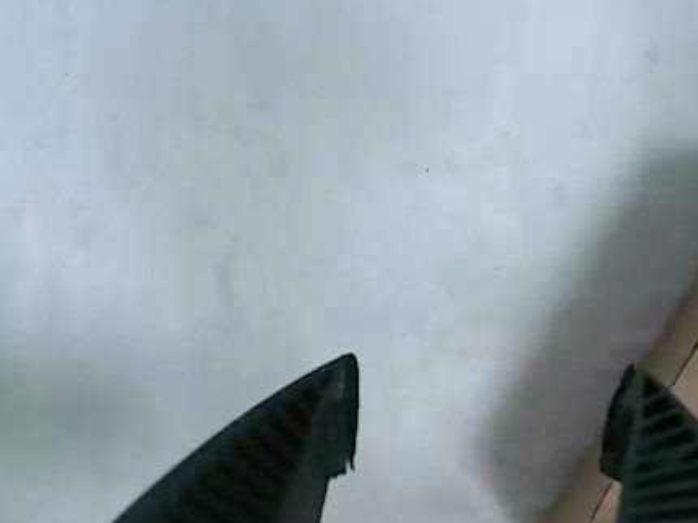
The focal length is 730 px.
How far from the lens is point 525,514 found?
0.249m

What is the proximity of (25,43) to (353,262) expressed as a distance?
158 mm

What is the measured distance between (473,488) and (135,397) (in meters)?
0.129

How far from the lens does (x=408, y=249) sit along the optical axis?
0.874 feet

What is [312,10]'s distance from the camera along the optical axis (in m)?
0.287

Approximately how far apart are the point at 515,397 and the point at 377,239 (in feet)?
0.248

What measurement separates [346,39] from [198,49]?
0.187ft

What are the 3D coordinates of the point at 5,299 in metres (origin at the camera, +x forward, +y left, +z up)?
(0.291, 0.130, -0.015)

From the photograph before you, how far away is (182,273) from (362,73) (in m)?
0.101

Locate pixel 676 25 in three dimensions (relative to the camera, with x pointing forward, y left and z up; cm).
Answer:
(26.4, -11.9, 8.6)

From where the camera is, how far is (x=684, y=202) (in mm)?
256

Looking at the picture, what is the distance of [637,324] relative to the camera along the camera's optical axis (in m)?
0.253

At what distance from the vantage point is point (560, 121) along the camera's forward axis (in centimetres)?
26.5

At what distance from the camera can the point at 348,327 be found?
10.50 inches

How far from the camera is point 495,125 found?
26.8 centimetres

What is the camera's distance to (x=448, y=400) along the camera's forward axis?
0.843 feet

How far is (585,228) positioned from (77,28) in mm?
211

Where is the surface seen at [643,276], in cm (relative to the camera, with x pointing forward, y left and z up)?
(25.4, -10.5, -0.5)
